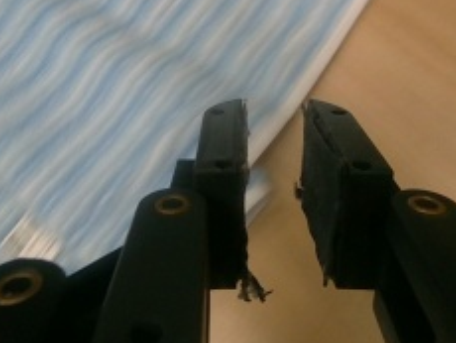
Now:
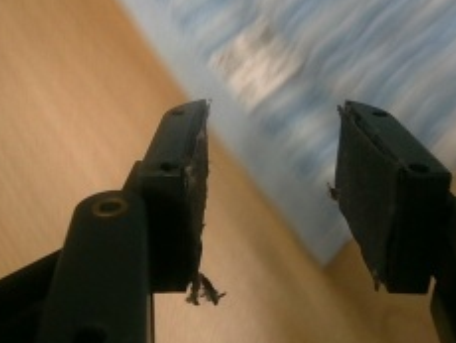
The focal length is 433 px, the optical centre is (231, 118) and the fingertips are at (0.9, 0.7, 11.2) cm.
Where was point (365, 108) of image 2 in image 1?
[326, 105]
